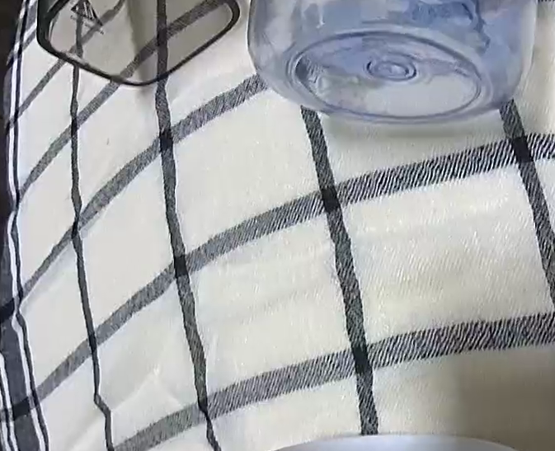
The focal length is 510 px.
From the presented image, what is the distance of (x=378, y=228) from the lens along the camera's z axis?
0.499 ft

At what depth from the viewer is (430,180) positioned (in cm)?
14.6

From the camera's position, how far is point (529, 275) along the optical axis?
0.417ft

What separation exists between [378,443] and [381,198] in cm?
7.3

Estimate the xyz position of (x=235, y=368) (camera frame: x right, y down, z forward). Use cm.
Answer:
(-1.5, 4.8, 16.9)

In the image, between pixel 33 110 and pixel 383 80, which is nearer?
pixel 383 80

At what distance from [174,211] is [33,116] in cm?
13.9

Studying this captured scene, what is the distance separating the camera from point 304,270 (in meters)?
0.162

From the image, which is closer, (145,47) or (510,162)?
(510,162)

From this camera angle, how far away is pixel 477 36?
0.344 ft

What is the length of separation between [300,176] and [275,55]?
0.056 meters

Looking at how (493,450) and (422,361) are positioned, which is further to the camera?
(422,361)

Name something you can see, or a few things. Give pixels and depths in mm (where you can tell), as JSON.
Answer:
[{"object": "checked cloth", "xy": [461, 304], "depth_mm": 135}, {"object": "smoky square glass", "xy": [130, 1]}]

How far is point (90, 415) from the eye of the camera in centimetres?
20.6

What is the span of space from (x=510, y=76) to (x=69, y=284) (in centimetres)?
19.6

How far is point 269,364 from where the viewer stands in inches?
6.41

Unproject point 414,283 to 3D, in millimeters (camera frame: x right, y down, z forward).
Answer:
(40, 16, 143)

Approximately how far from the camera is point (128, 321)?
19.9cm
